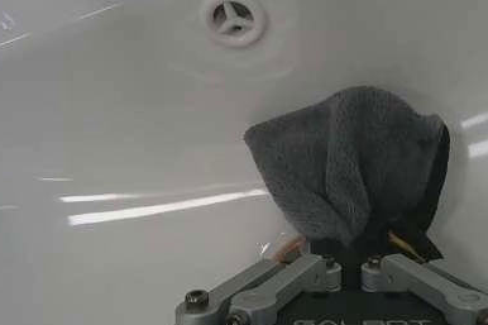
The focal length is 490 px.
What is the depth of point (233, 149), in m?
0.25
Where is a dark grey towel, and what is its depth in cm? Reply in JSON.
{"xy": [349, 175], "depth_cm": 18.6}
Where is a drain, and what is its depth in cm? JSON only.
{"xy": [234, 20], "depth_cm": 20.6}
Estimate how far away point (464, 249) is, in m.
0.22
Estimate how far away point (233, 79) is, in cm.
22.5
